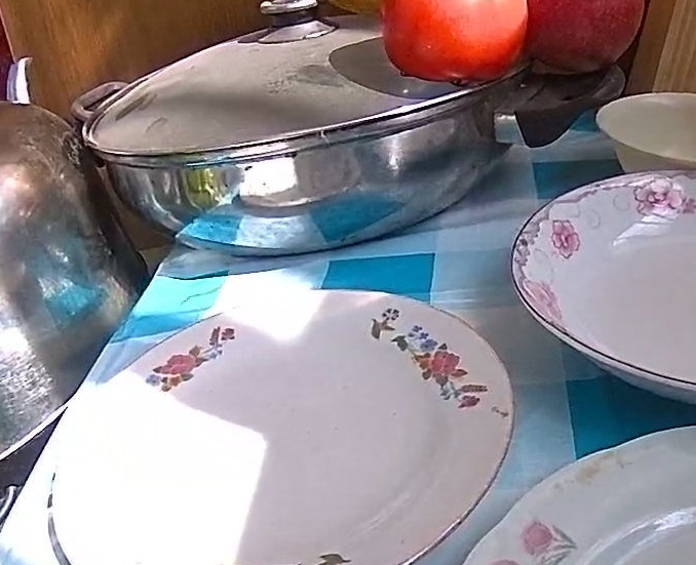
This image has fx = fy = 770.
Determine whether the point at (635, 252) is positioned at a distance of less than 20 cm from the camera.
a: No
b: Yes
a
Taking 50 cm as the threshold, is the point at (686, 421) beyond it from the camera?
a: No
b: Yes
a
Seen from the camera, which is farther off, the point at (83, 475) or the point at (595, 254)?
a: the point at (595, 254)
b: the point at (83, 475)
a
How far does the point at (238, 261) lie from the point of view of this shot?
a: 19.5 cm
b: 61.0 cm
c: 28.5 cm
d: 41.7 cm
d
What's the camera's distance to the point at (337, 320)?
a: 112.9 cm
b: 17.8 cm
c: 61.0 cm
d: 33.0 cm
d
